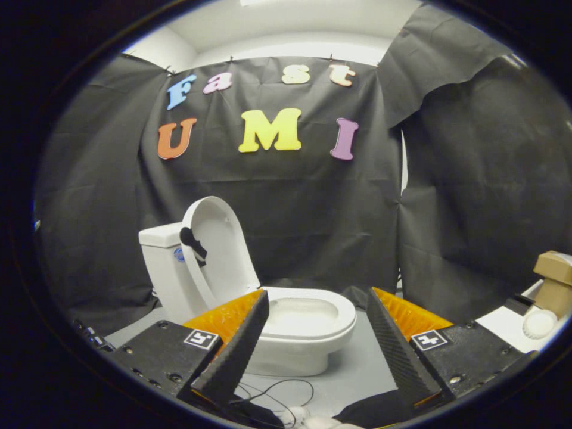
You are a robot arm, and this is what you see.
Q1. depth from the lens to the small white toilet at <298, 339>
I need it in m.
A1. Roughly 0.408 m.

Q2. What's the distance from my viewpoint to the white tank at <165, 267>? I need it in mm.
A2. Roughly 416 mm.

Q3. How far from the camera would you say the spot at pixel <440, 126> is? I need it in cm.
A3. Roughly 53.0 cm.

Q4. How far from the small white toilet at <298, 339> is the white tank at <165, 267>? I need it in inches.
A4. Roughly 16.3 in.

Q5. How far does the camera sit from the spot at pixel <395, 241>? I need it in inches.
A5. Roughly 39.5 in.

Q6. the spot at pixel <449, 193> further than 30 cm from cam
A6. Yes.

